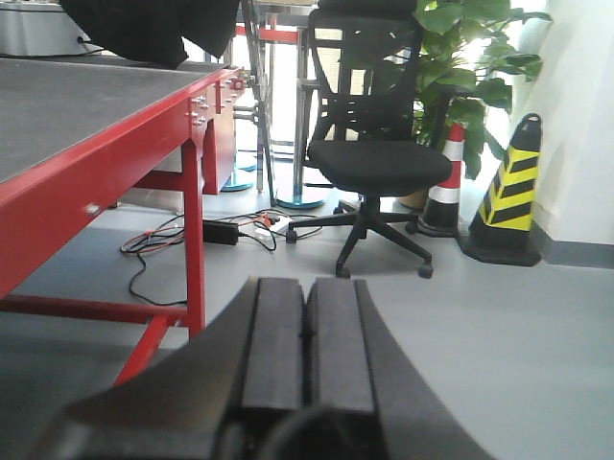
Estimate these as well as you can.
What's the z-distance of the red table @ (96, 143) from the camera, in m?
Answer: 0.67 m
What's the z-distance of the spot at (254, 351) from the camera, in m?
Answer: 0.09 m
What's the z-distance of the spot at (387, 79) from the camera, in m?
Answer: 2.18 m
What's the z-distance of the spot at (54, 353) from the camera, in m?
Answer: 1.38 m
What's the z-distance of the spot at (129, 270) from the camera, in m?
Answer: 1.82 m
What's the z-distance of the spot at (242, 405) from the camera, in m?
Answer: 0.07 m
the camera and the spot at (464, 302) less than 3 m apart?
Answer: yes
Is the spot at (585, 354) less than 2 m from the camera?
Answer: yes
